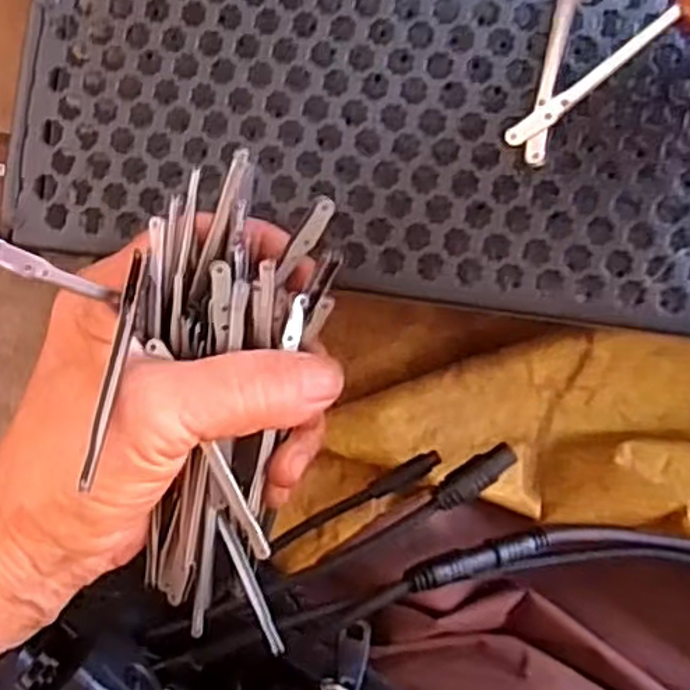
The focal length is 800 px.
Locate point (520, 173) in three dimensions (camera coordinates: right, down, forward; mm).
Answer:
(50, -53, 257)

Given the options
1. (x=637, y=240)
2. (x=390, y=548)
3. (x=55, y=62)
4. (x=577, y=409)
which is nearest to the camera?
(x=55, y=62)

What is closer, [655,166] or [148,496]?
[148,496]

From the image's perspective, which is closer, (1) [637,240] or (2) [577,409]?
(1) [637,240]

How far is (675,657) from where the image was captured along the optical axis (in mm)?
382

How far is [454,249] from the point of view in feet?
0.845

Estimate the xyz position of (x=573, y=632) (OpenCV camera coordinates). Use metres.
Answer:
(0.087, 0.114, 0.366)

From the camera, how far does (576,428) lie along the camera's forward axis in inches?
15.93

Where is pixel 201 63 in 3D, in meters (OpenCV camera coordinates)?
(-0.045, -0.089, 0.245)

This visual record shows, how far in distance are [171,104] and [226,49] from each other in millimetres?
25

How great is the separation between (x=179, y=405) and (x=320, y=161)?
0.093 metres

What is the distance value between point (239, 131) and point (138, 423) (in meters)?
0.100

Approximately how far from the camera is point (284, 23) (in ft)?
0.814

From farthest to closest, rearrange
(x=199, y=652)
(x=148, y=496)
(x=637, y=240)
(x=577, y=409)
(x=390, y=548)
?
(x=577, y=409)
(x=390, y=548)
(x=199, y=652)
(x=637, y=240)
(x=148, y=496)

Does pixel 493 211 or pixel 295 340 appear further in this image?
pixel 493 211

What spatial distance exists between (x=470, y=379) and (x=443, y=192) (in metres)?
0.135

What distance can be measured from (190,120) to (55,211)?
52 millimetres

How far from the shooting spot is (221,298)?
0.218 meters

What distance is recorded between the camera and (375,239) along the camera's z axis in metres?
0.254

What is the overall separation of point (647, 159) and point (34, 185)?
18.6cm

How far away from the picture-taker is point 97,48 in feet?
0.790

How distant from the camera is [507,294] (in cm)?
26.2

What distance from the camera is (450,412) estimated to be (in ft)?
1.220
